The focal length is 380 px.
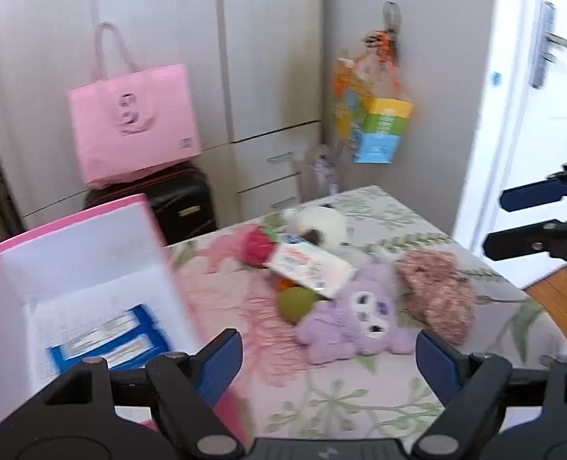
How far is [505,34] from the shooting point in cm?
59.6

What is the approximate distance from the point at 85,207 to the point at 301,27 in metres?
0.824

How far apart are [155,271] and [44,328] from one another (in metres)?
0.165

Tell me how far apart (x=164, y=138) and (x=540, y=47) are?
0.920m

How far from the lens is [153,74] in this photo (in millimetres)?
858

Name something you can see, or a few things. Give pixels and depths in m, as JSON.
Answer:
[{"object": "desk", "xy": [351, 401], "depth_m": 0.312}, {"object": "tissue pack", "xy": [311, 265], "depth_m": 0.386}, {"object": "plush dog", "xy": [316, 227], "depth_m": 0.424}, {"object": "suitcase", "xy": [169, 204], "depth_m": 0.902}, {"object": "bag", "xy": [134, 123], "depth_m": 0.860}, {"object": "purple plush toy", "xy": [361, 315], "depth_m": 0.348}]

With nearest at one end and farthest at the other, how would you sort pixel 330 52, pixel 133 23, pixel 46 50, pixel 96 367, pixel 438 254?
pixel 96 367 → pixel 438 254 → pixel 46 50 → pixel 133 23 → pixel 330 52

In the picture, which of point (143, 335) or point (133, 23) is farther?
point (133, 23)

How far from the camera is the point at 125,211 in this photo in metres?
0.412

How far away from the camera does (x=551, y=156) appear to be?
854 mm

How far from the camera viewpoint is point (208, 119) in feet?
3.549

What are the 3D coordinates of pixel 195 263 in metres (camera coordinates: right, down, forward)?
(-0.115, 0.042, 0.479)

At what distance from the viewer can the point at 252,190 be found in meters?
1.302

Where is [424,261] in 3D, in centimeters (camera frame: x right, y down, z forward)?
(15.4, 3.4, 39.3)

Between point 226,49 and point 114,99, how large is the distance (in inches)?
14.05

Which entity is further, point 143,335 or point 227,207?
point 227,207

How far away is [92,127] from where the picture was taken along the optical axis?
81.9 cm

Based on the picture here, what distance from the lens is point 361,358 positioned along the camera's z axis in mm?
351
